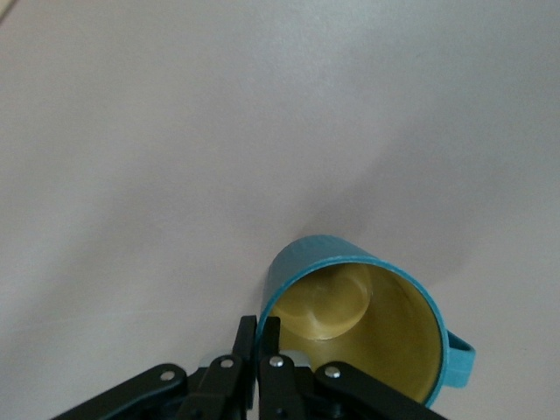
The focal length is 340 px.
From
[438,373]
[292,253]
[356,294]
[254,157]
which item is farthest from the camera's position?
[254,157]

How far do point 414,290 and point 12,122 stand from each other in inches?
11.30

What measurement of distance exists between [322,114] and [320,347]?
0.157 meters

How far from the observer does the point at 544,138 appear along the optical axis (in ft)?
0.783

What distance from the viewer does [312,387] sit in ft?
0.362

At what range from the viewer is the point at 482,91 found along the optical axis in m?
0.235

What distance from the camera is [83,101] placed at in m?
0.239

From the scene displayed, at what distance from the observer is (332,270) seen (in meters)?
0.222

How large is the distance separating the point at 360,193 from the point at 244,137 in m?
0.093

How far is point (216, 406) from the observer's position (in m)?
0.088

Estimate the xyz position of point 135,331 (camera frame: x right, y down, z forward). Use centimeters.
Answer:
(-11.7, 9.5, 26.8)

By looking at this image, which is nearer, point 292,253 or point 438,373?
point 438,373

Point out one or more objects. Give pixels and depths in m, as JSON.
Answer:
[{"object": "cup", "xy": [367, 328], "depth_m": 0.213}]

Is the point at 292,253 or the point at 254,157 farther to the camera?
the point at 254,157

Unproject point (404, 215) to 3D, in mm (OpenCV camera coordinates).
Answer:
(90, 3, 249)

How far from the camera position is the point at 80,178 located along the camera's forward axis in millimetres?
248

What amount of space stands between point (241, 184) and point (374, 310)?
0.126 meters

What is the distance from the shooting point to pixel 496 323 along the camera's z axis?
26.2 cm
